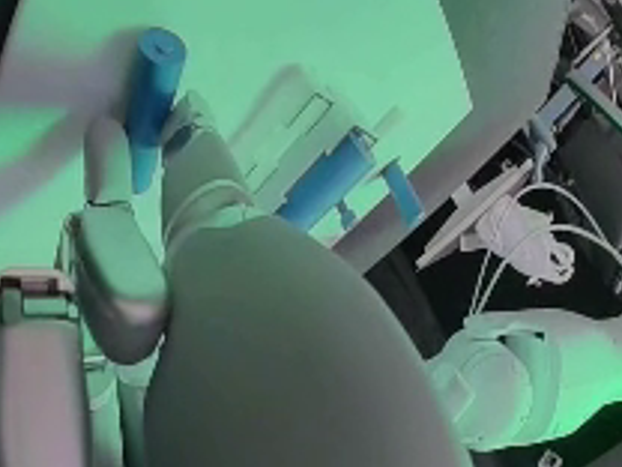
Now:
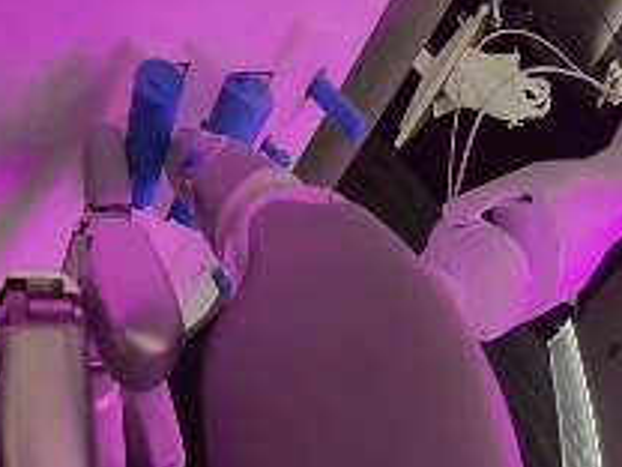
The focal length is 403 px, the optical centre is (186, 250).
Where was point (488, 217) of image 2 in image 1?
[503, 340]
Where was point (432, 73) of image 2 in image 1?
[467, 208]
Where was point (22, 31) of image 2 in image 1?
[250, 18]
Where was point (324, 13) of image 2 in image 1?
[413, 110]
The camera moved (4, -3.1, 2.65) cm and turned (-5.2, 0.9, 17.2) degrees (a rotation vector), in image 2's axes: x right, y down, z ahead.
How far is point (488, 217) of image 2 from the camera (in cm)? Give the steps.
Match in image 1: (503, 340)
Lens distortion: too large to triangulate
Depth by eye ≈ 32.2 cm
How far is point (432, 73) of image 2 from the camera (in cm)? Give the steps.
Match in image 1: (467, 208)
Lens distortion: too large to triangulate
Depth by eye ≈ 141.6 cm
